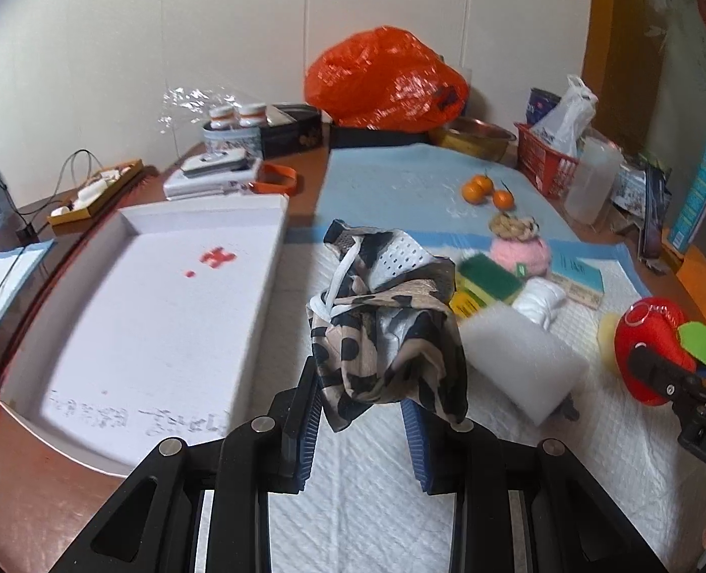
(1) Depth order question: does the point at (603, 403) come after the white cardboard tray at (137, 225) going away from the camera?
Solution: No
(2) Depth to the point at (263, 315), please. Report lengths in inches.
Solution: 9.6
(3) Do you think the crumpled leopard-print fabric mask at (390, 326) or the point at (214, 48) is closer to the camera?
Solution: crumpled leopard-print fabric mask at (390, 326)
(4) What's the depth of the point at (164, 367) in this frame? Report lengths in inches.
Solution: 8.4
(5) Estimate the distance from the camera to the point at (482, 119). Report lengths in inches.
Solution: 27.7
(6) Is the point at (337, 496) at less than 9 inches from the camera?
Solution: Yes
